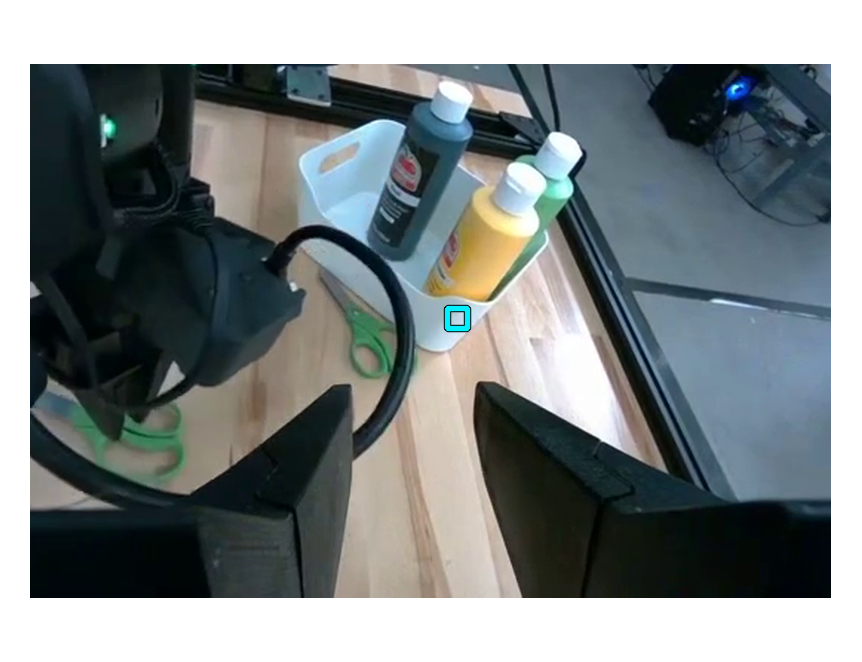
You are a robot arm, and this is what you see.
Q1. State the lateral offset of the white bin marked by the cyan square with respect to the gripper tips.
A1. Right: 2.0 inches.

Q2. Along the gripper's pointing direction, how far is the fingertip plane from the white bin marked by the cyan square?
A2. 10.1 inches.

